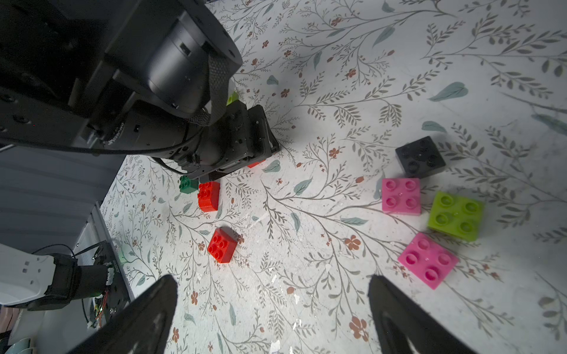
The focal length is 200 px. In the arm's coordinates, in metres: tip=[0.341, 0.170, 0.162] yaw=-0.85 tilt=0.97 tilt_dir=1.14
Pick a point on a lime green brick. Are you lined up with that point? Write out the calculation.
Lime green brick: pixel (455, 216)
Where the gripper would land, going straight down: (346, 273)
Gap right in the image: about 0.100 m
Gap up in the image: about 0.045 m
Image right, in the arm's axes = (cos(yaw), sin(yaw)) = (cos(-0.85), sin(-0.85)) = (0.660, -0.751)
Image up, in the arm's axes = (-sin(yaw), cos(yaw)) = (0.751, 0.660)
Move = gap right * image right + gap up * image up = 0.100 * (0.660, -0.751) + 0.045 * (0.751, 0.660) = (0.100, -0.045) m
New position = tip + move = (0.341, 0.170) + (0.100, -0.045) = (0.441, 0.125) m
Distance to move = sqrt(0.100^2 + (-0.045)^2) = 0.110 m
Lined up (within 0.02 m)? 0.110 >= 0.02, so no
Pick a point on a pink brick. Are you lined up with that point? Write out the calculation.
Pink brick: pixel (426, 258)
Where the gripper would land, going straight down: (346, 273)
Gap right in the image: about 0.073 m
Gap up in the image: about 0.015 m
Image right, in the arm's axes = (cos(yaw), sin(yaw)) = (cos(-0.85), sin(-0.85)) = (0.660, -0.751)
Image up, in the arm's axes = (-sin(yaw), cos(yaw)) = (0.751, 0.660)
Move = gap right * image right + gap up * image up = 0.073 * (0.660, -0.751) + 0.015 * (0.751, 0.660) = (0.059, -0.045) m
New position = tip + move = (0.341, 0.170) + (0.059, -0.045) = (0.400, 0.125) m
Distance to move = sqrt(0.059^2 + (-0.045)^2) = 0.074 m
Lined up (within 0.02 m)? 0.074 >= 0.02, so no
